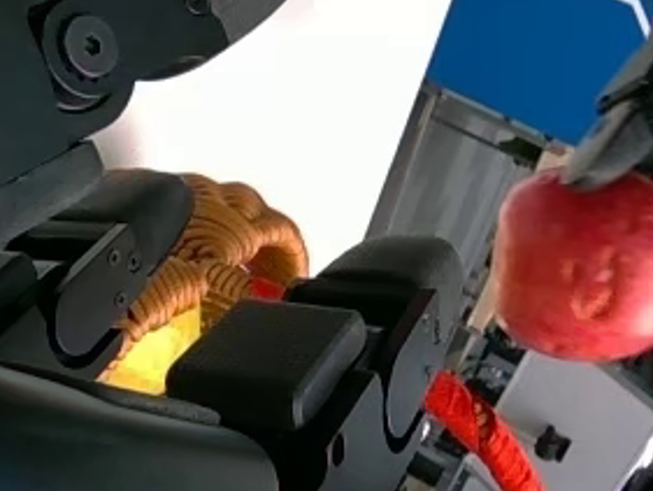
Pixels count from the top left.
Tell me the distance from the viewpoint to the spot at [231, 147]. Tell me briefly.
Approximately 18.4 inches.
Tell me the distance from the viewpoint to the spot at [533, 198]. Tell me briefly.
Approximately 13.9 inches.
Tell me the distance from the viewpoint to the spot at [568, 282]. Tell me briefly.
Approximately 13.4 inches.
Tell me the distance from the viewpoint to the spot at [616, 201]. Tell me briefly.
Approximately 13.1 inches.
Tell me the distance from the viewpoint to the spot at [514, 296]. Tell me briefly.
Approximately 14.1 inches.
Tell me the distance from the viewpoint to the spot at [342, 29]. Tell me briefly.
Approximately 21.5 inches.
